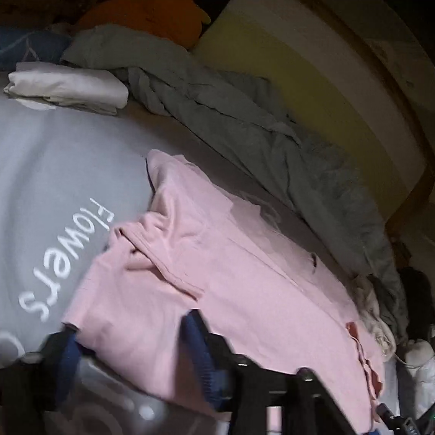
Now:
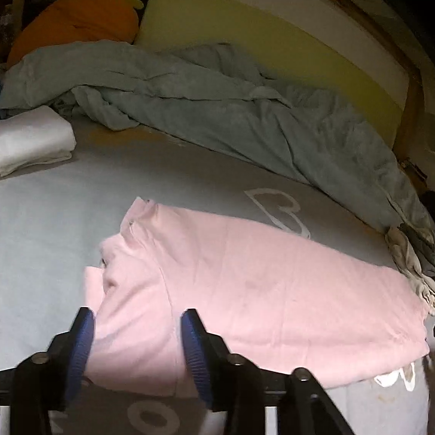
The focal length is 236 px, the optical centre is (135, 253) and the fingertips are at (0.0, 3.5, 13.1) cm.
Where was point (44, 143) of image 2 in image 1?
[105, 93]
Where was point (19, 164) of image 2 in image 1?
[77, 102]
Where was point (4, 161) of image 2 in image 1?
[69, 93]
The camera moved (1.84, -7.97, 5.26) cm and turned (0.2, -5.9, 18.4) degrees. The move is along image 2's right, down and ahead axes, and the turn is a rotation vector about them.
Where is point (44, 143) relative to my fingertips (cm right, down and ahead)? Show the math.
Same point in image 1: (105, 93)
Lens distortion: too large to triangulate
Depth by eye ≈ 23.1 cm
Right of the camera ≈ -10.2 cm
Down from the camera ≈ -12.4 cm
Offset = (right, down, depth) - fingertips = (-10.2, -12.4, 23.1) - (0.0, 3.5, 13.1) = (-10.2, -15.9, 10.0) cm
If I closed now, would that point be between the fingertips? no
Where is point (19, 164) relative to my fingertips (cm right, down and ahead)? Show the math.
Same point in image 1: (77, 102)
Lens distortion: too large to triangulate
Depth by eye ≈ 23.6 cm
Right of the camera ≈ -13.4 cm
Down from the camera ≈ -10.3 cm
Offset = (right, down, depth) - fingertips = (-13.4, -10.3, 23.6) - (0.0, 3.5, 13.1) = (-13.4, -13.8, 10.5) cm
If I closed now, would that point be between the fingertips? no
